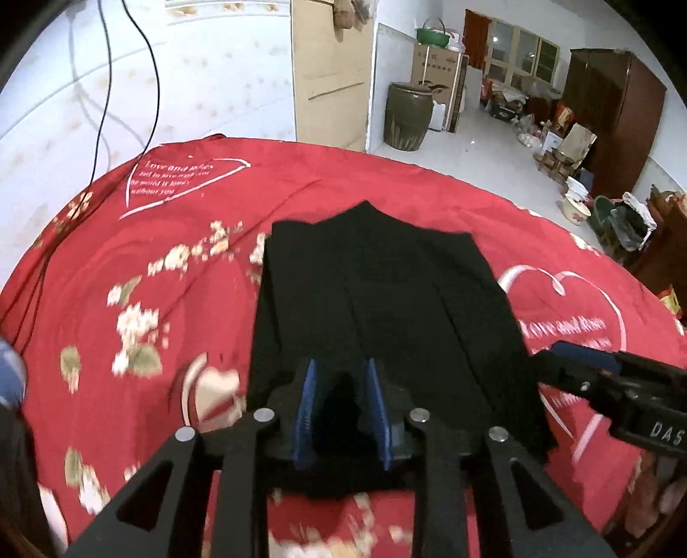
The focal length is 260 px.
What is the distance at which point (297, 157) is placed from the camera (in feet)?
1.257

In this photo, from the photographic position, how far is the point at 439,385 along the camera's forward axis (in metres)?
0.144

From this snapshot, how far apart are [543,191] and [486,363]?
2.310 m

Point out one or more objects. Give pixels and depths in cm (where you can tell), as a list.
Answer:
- red bedspread [128, 266]: 21.9 cm
- dark wardrobe [614, 111]
- brown jar [408, 116]: 142.3 cm

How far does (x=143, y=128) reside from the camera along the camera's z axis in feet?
1.011

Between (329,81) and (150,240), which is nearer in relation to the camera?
(150,240)

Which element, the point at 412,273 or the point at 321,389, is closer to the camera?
the point at 321,389

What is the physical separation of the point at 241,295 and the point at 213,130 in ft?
1.665

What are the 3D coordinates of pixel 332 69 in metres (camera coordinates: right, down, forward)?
(-0.028, -0.914, 0.783)

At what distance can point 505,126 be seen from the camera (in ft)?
8.867

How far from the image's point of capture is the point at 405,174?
1.147 ft

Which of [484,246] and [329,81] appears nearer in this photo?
[484,246]

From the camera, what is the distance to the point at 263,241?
241mm

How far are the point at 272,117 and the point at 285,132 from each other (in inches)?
3.69

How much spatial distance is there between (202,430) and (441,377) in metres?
0.159

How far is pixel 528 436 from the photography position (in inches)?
4.74

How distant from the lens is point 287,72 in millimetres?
577

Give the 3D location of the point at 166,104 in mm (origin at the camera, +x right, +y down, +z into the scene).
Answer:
(-331, -366, 324)
